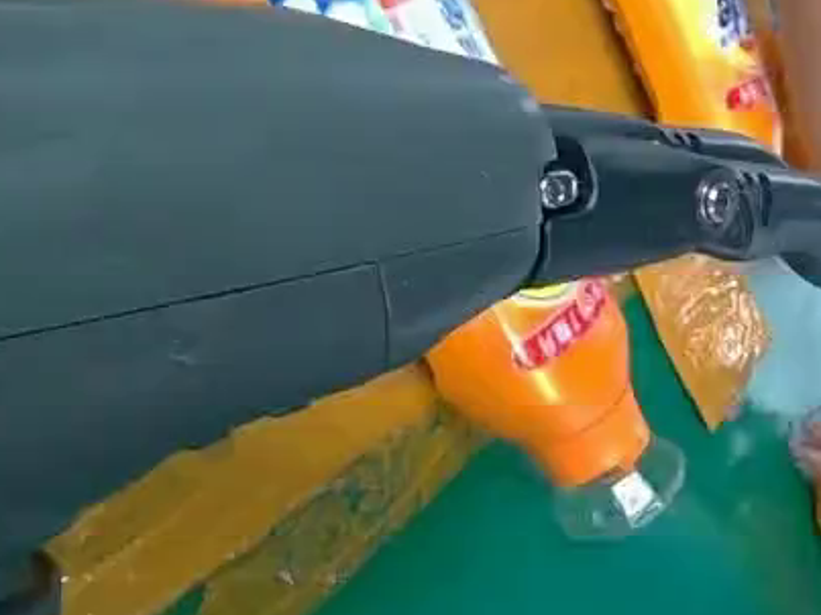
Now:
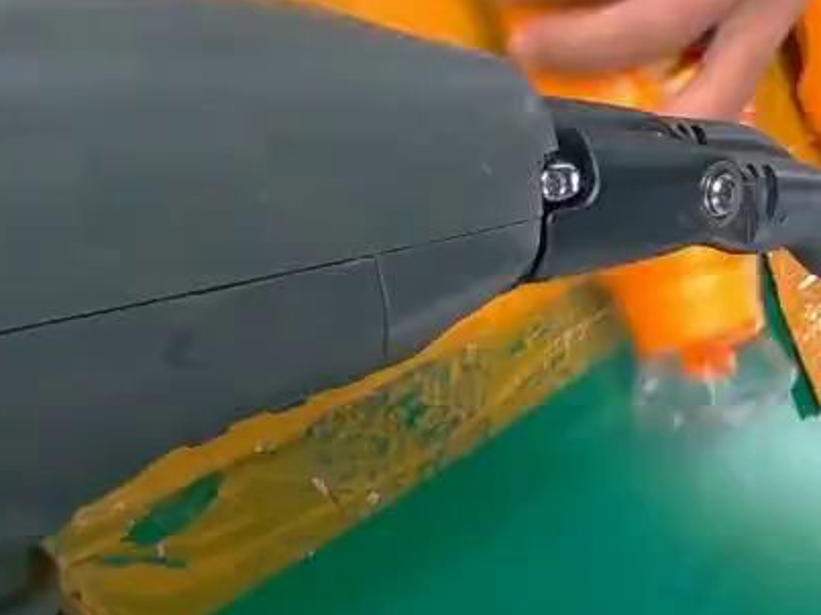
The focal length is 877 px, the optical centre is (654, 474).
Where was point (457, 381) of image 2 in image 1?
[388, 467]
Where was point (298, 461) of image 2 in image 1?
[266, 559]
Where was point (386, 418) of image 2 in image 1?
[334, 508]
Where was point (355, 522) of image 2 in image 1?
[319, 601]
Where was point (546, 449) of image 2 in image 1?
[472, 506]
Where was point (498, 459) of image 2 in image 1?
[431, 524]
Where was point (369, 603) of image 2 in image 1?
out of view
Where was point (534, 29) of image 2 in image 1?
hidden
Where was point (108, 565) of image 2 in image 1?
out of view
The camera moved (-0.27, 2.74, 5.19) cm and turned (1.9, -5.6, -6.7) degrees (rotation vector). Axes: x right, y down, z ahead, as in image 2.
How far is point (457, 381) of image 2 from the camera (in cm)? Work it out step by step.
Same point in image 1: (388, 467)
Lens distortion: small
With the camera's turn undone = (388, 467) rotated by (-1.9, 5.6, 6.7) degrees = (480, 471)
Disparity in y = 471 - 381 = 90 px
Pixels from centre = 471 - 474 = -3 px
Depth = (focal length · move down - pixels from centre · move ahead) / disparity = (877 · 2.74 - (-3) · 5.19) / 90 = (2402.98 - (-15.57)) / 90 = 2418.55 / 90 = 26.9 cm
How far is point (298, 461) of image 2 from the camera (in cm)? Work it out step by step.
Same point in image 1: (266, 559)
Lens distortion: small
With the camera's turn undone = (266, 559) rotated by (-1.9, 5.6, 6.7) degrees = (355, 545)
Disparity in y = 545 - 461 = 84 px
Pixels from centre = 545 - 474 = 71 px
Depth = (focal length · move down - pixels from centre · move ahead) / disparity = (877 · 2.74 - 71 · 5.19) / 84 = (2402.98 - 368.49) / 84 = 2034.49 / 84 = 24.2 cm
